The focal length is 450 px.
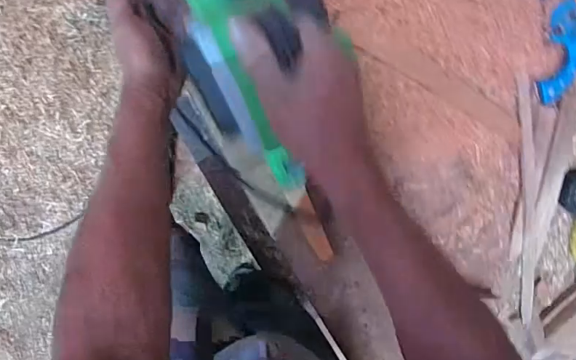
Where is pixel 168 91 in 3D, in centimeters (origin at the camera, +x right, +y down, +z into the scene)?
(-12.1, -8.9, 43.4)

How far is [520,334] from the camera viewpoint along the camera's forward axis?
2.397 feet

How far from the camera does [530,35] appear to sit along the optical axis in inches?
23.59

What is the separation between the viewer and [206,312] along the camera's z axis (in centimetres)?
66.2

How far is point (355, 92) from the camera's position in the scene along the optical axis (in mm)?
320

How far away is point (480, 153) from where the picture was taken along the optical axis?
637 millimetres

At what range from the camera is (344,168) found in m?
0.322

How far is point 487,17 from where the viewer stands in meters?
0.571

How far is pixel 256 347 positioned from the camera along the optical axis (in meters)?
0.596

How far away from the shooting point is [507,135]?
634mm

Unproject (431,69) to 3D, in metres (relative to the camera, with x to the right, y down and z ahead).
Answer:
(0.195, -0.151, 0.573)
